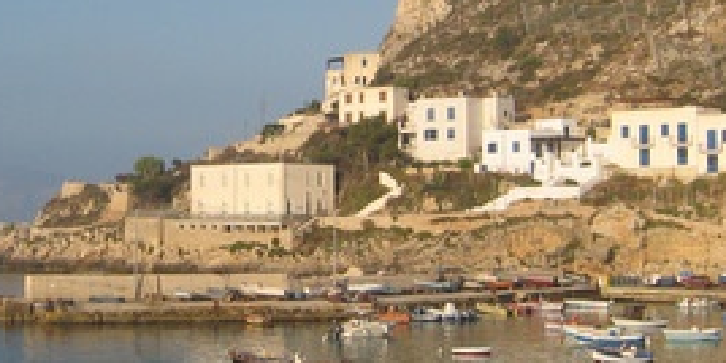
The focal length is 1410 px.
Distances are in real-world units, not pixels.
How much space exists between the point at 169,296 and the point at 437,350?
59.3 feet

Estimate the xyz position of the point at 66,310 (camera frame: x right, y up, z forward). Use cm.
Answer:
(-1373, -598, 6428)

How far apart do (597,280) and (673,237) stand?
4809 millimetres

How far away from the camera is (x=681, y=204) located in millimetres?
81689

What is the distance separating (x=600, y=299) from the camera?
73896mm

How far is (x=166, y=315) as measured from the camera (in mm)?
65434

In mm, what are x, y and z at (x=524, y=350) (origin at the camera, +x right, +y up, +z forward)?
(6241, -6620, 55992)

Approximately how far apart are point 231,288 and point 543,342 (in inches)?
772

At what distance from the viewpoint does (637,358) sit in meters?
49.3

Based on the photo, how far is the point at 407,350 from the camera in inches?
2210

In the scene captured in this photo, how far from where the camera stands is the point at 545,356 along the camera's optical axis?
54.8m

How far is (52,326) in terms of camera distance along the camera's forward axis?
62987 mm

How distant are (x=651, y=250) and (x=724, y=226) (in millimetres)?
4019

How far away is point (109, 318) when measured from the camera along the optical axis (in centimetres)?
6411

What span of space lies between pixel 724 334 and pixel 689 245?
17462 millimetres

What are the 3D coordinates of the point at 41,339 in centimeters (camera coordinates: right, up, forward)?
(-1348, -668, 5824)

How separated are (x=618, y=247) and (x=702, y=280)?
5584 mm

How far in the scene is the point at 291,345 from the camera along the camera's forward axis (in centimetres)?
5766
